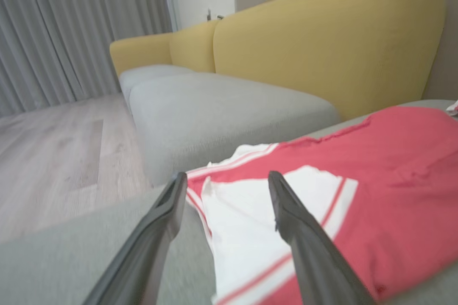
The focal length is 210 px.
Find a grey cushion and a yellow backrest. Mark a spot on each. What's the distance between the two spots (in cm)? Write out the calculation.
Grey cushion: at (204, 112), depth ≈ 56.0 cm
Yellow backrest: at (344, 50), depth ≈ 60.9 cm
Gap in the image plane ≈ 46.0 cm
Depth gap = 60.9 - 56.0 = 4.9 cm
Distance = sqrt(gap in the image plane^2 + depth gap^2) = sqrt(46.0^2 + 4.9^2) = 46.3 cm
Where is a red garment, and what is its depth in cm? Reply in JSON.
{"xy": [419, 158], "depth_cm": 21.8}
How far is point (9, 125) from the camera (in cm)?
209.8
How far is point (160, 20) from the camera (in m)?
2.90
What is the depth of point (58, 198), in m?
0.90
